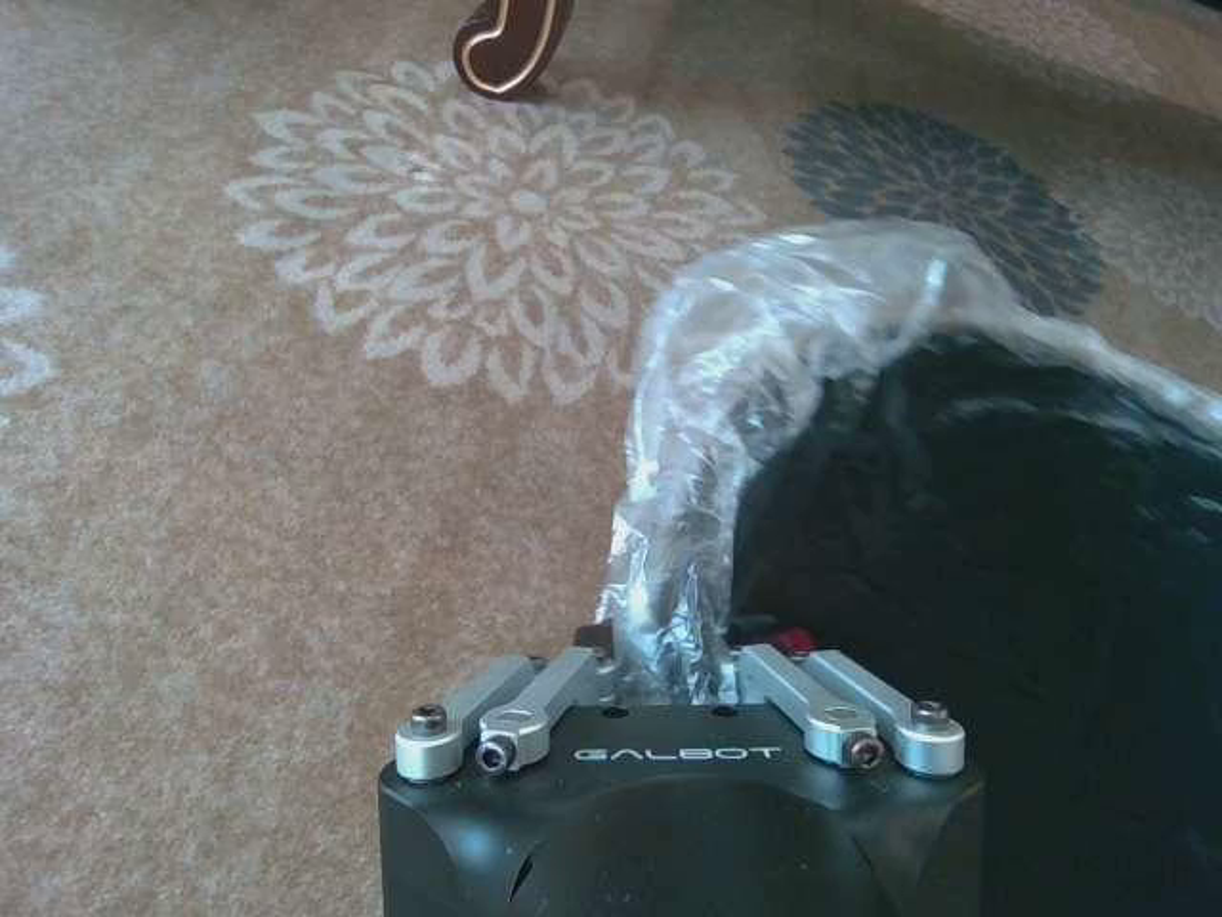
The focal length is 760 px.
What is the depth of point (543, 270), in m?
0.602
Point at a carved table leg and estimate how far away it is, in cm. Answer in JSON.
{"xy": [510, 44], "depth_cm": 68.3}
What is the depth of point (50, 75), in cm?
58.7
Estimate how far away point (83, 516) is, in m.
0.401
